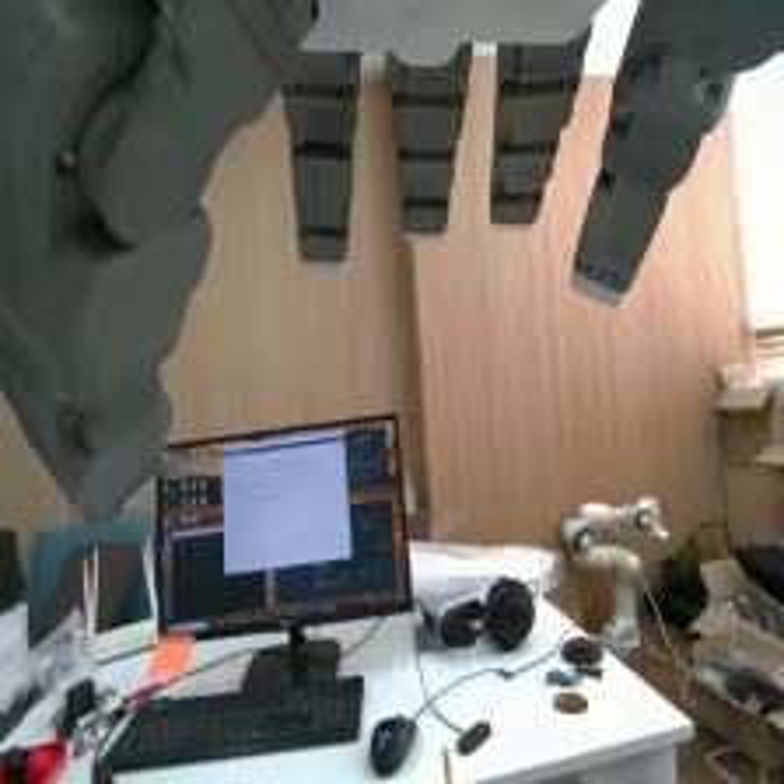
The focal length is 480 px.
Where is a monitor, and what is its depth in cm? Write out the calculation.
Position in the image: (285, 530)
Endpoints: (160, 538), (405, 520)
Span in the image = sqrt((405 - 160)**2 + (538 - 520)**2) = 246 px
Physical span ~ 52.3 cm
Depth = focal length * physical span / span in the image = 480 * 52.3 / 246 = 102.0 cm
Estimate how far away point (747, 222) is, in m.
3.00
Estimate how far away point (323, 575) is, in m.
1.00
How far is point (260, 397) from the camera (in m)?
2.54
